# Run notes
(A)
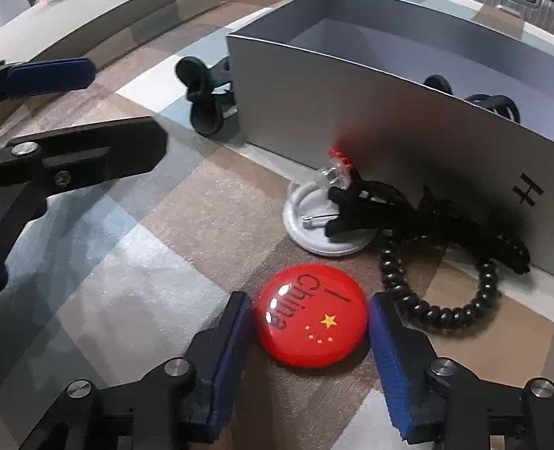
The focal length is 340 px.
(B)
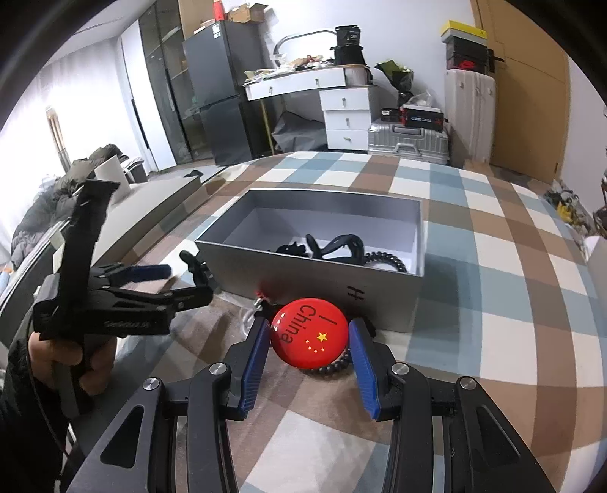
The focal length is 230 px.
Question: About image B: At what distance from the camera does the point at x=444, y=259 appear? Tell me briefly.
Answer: Looks like 0.218 m.

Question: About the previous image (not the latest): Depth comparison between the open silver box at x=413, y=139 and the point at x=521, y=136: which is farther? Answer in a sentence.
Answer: It's the open silver box at x=413, y=139.

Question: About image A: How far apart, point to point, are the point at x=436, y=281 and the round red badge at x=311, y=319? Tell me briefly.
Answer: Best guess: 0.057 m.

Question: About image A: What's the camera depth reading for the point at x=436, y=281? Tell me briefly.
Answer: 0.129 m, roughly.

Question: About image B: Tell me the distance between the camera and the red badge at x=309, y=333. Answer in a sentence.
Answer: It's 0.115 m away.

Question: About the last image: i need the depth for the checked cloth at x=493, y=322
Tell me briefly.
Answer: Roughly 0.154 m.

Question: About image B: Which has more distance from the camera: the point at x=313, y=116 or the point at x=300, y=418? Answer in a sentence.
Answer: The farther one is the point at x=313, y=116.

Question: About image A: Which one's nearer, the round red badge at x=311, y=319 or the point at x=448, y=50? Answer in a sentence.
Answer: Pretty sure it's the round red badge at x=311, y=319.

